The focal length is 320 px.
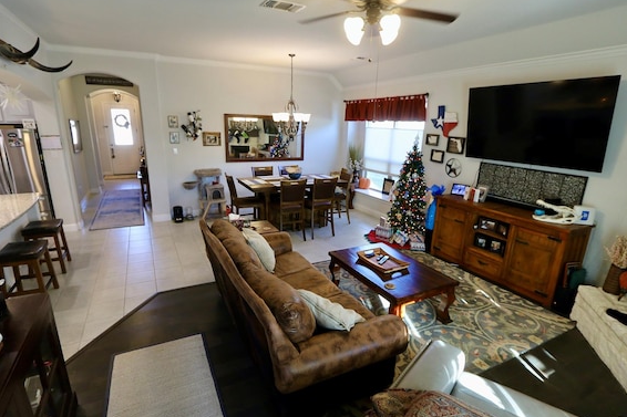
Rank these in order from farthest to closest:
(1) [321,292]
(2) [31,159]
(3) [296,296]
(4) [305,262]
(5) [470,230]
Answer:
(2) [31,159] > (5) [470,230] > (4) [305,262] > (1) [321,292] > (3) [296,296]

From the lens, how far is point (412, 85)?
5399 millimetres

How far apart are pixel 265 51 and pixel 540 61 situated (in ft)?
11.8

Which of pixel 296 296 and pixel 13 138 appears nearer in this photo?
pixel 296 296

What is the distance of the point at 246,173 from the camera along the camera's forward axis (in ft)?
21.6

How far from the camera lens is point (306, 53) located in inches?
196

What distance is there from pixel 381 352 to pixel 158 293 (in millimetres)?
2554

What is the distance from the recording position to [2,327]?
58.6 inches

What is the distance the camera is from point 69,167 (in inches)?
205

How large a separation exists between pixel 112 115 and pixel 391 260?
33.6 ft

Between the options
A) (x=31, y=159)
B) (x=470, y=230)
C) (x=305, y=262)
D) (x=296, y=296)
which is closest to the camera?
(x=296, y=296)

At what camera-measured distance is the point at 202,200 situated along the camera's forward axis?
6137 millimetres

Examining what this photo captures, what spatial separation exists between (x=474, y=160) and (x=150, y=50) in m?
5.10

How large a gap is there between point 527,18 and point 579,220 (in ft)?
6.69

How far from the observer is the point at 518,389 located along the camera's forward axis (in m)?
2.24

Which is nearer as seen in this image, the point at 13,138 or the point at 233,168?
the point at 13,138

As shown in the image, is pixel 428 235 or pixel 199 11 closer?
pixel 199 11

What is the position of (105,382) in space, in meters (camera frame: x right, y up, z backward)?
(-1.45, -1.22, -2.23)

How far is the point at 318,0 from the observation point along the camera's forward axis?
2.86m

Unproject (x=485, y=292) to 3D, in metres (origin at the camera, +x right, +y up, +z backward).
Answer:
(1.92, -0.94, -3.53)

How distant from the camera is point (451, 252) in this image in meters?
4.28

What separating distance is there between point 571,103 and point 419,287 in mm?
2443

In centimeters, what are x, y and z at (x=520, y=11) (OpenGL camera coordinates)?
(185, 177, -290)
